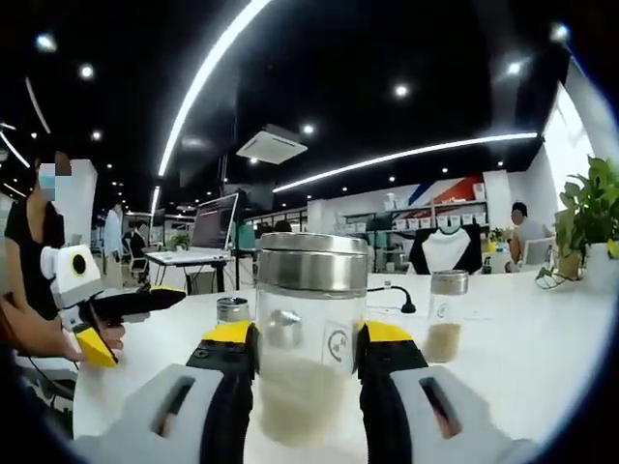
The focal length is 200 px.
which is nearer, the surface at [166, 301] or the surface at [351, 232]
Return JSON.
Answer: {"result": "surface at [166, 301]"}
What's the range from the camera to the surface at [460, 215]? (in m) Return JSON.
Answer: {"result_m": 3.76}
Where along the depth axis is the surface at [168, 169], counting from the camera? (in m) Return JSON.
Answer: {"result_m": 4.06}
What distance is the surface at [344, 193] from the camera at? (in m) Return JSON.
Answer: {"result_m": 6.18}
Need depth of the surface at [193, 200] from the camera. (in m) Return JSON.
Answer: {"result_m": 5.87}
What is the distance between the camera and the surface at [461, 152]? (in m) Return JSON.
Answer: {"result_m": 3.44}
